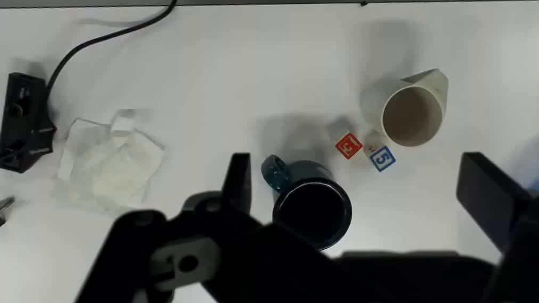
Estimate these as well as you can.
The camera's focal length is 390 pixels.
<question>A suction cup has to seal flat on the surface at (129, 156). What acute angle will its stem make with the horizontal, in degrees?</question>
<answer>87</answer>
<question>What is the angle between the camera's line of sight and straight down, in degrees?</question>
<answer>17</answer>
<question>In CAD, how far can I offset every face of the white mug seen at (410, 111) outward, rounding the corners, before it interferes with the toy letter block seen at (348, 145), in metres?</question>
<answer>0.03</answer>
